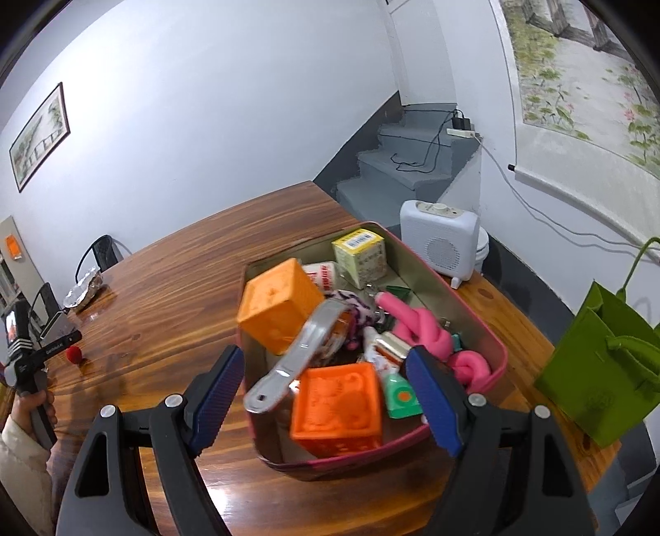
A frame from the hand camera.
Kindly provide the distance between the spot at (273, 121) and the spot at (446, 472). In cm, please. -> 197.5 centimetres
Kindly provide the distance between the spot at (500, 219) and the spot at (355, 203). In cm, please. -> 86.9 centimetres
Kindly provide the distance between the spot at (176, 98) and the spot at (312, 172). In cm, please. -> 124.2 centimetres
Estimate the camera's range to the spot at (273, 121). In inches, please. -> 60.7 inches
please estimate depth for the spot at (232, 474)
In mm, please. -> 159 millimetres
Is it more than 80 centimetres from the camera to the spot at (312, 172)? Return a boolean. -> True
